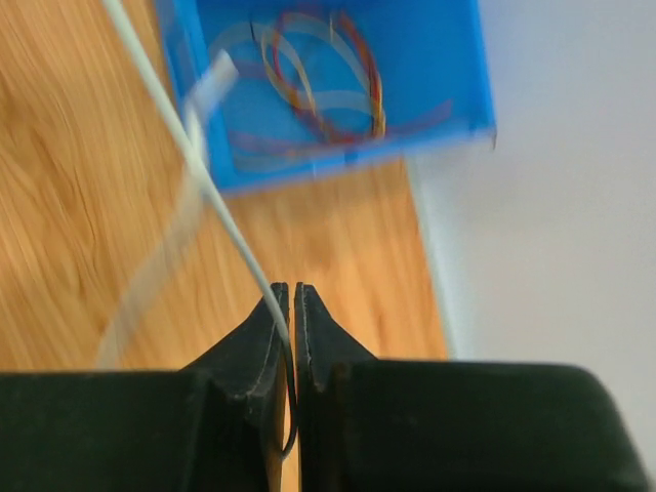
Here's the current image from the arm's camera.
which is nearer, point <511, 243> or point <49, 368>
point <49, 368>
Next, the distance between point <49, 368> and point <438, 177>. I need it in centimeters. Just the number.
40.6
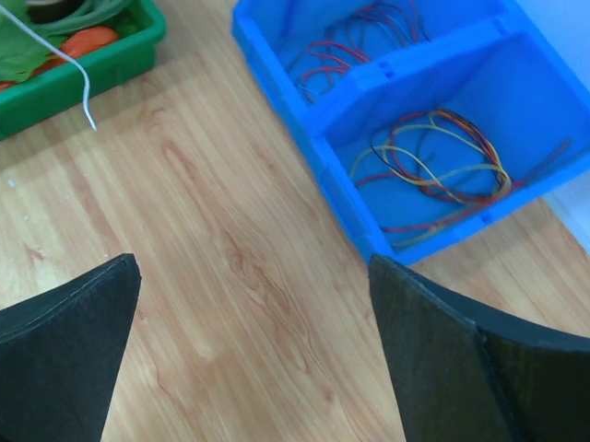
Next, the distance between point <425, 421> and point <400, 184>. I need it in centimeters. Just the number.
35.4
